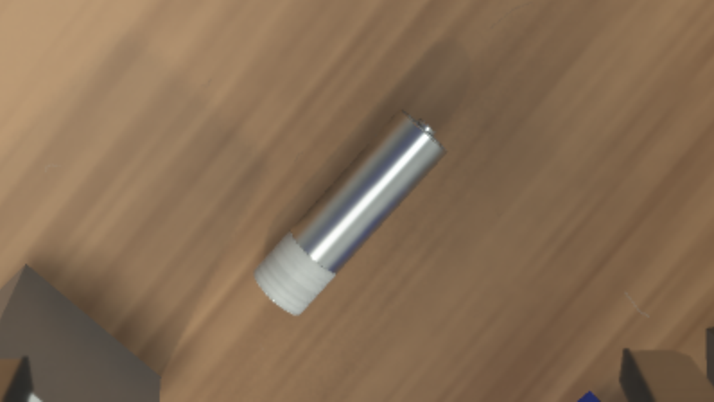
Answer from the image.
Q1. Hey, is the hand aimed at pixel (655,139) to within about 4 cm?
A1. No

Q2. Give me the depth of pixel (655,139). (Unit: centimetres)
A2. Somewhere near 22.1 cm.

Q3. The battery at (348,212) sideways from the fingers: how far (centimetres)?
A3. Around 0.6 cm right.

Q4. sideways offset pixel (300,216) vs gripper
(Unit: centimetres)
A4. 0.5 cm left, more or less.

